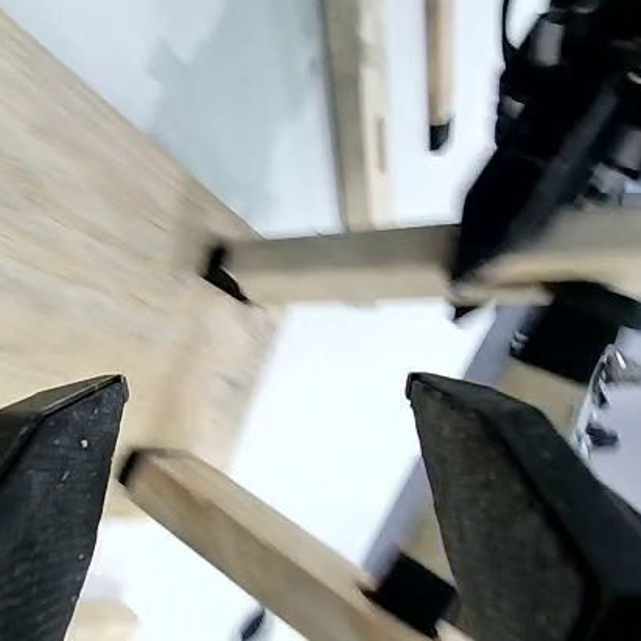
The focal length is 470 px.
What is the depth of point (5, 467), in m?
0.061
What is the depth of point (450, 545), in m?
0.084
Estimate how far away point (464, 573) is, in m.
0.079
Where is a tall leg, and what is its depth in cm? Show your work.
Pixel: (276, 554)
Endpoints: (282, 619), (330, 548)
Size in the image = sqrt((330 - 282)^2 + (619 - 548)^2) = 86 px
Real size: about 3.0 cm
Distance from the camera = focal length * real size / size in the image = 470 * 3.0 / 86 = 16.4 cm
